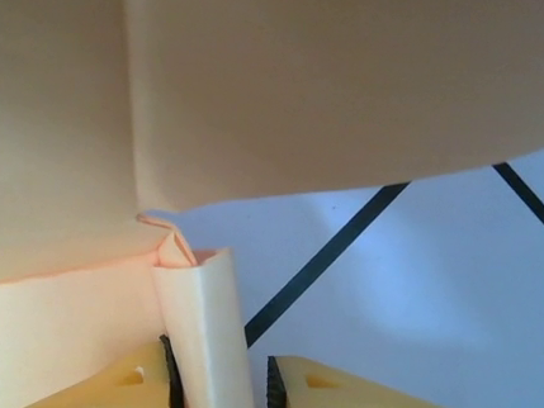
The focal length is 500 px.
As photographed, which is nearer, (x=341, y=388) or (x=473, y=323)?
(x=341, y=388)

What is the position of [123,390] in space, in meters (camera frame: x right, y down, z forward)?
(-0.022, 0.028, 0.074)

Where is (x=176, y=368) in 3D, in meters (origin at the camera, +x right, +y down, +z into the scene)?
(-0.016, 0.028, 0.083)

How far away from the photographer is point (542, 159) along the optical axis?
132 mm

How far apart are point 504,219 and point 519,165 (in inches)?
0.59

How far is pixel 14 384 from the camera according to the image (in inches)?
3.45

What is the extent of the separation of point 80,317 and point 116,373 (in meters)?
0.02

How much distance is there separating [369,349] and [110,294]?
56 mm

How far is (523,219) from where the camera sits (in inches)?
5.01

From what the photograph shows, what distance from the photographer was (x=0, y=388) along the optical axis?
0.09 m

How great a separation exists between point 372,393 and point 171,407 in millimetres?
30

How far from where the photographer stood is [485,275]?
0.400 feet

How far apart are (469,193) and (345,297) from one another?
41 mm

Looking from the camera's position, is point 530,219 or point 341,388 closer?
point 341,388

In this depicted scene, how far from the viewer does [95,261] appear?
0.303 feet

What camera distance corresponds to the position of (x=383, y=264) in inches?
4.51

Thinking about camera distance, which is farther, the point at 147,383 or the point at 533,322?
the point at 533,322

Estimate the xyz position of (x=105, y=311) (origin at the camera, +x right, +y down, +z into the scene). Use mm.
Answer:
(-32, 21, 94)

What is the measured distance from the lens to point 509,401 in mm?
119

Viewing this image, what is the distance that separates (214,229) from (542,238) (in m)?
0.08

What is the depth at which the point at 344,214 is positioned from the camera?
11.4 cm
